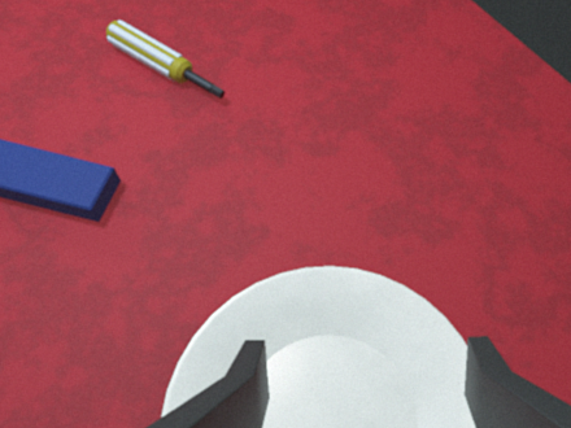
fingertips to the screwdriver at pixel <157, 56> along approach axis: 11.0 in
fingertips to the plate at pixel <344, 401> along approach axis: 4.5 in
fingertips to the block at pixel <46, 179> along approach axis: 7.5 in
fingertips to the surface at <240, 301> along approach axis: 5.5 in
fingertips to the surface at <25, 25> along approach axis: 12.4 in
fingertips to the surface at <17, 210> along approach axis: 7.5 in
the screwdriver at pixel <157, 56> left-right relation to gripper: left
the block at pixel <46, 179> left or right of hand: left
